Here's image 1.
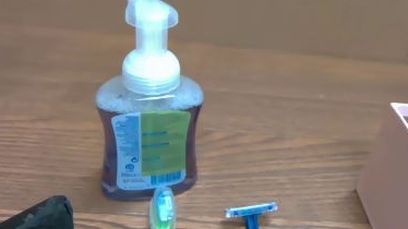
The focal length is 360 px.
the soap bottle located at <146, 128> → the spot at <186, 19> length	13.8 inches
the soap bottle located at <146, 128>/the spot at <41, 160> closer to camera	the soap bottle located at <146, 128>
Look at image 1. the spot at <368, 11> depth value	22.1 inches
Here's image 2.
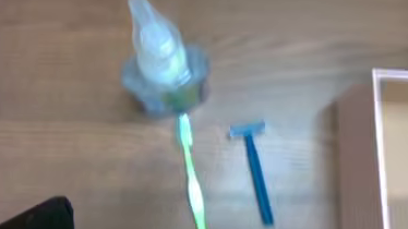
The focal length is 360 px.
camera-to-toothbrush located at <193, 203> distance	15.7 inches
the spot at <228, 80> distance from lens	16.9 inches
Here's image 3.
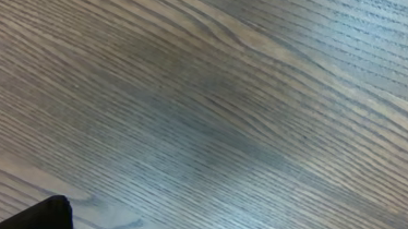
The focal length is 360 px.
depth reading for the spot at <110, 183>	10.7 inches
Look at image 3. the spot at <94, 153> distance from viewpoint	10.6 inches
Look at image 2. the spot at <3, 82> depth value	17.0 inches
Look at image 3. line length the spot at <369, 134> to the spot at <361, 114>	0.6 inches
